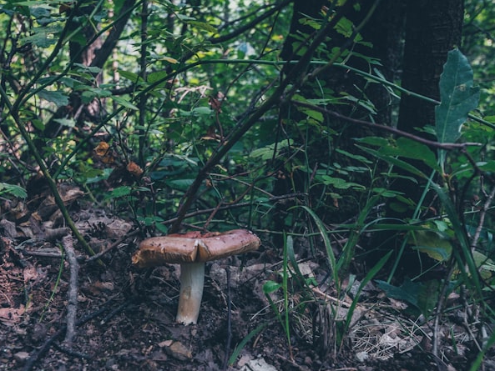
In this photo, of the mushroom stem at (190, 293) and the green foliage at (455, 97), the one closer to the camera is the green foliage.
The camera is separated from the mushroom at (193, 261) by 39.9 centimeters.
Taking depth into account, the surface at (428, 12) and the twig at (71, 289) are 43.8 centimeters apart.
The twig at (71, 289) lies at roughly 42.3 centimeters from the camera.
